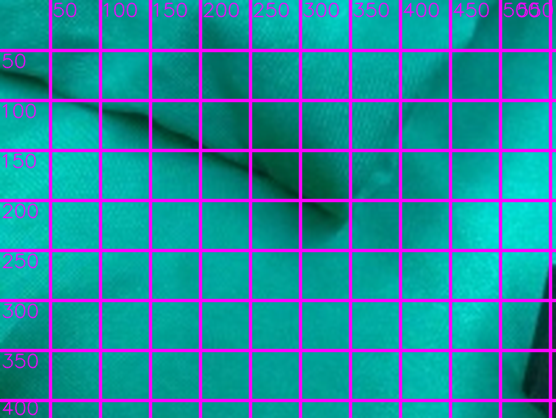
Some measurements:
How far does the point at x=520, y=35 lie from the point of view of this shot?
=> Approximately 140 mm.
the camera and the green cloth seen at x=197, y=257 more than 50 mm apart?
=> Yep.
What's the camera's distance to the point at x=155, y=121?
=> 117 mm from the camera.
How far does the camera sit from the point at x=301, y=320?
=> Depth: 100 mm.
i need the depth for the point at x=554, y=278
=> 83 mm or so.
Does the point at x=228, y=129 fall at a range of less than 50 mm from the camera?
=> Nope.
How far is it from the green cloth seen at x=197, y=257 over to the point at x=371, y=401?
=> That's roughly 39 mm.
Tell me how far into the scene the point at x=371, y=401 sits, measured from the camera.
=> About 88 mm.
